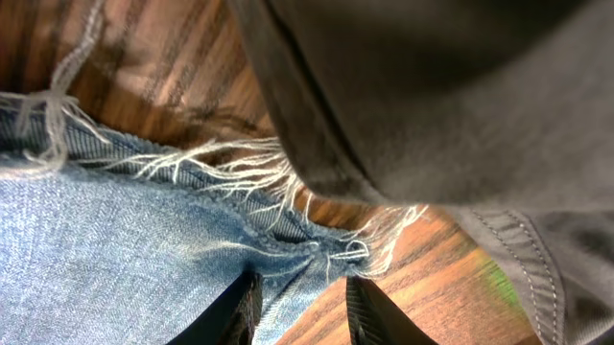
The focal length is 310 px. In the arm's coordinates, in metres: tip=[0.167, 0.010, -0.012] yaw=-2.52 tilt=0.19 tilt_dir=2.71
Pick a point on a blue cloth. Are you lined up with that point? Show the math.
Blue cloth: at (127, 248)
Where the gripper would land: (303, 285)
Error right in the picture ≈ -0.045 m
Error up in the picture ≈ 0.021 m
Picture right, in the arm's axes = (cos(yaw), sin(yaw)) = (cos(-2.52), sin(-2.52)) = (-0.813, -0.582)
Picture up, in the arm's axes = (-sin(yaw), cos(yaw)) = (0.582, -0.813)
Move = error right × picture right + error up × picture up = -0.045 × (-0.813, -0.582) + 0.021 × (0.582, -0.813) = (0.049, 0.009) m
New position = tip + move = (0.167, 0.010) + (0.049, 0.009) = (0.216, 0.019) m
Length of the move = √(0.049² + 0.009²) = 0.050 m
Lined up (within 0.02 m)? 0.050 ≥ 0.02, so no
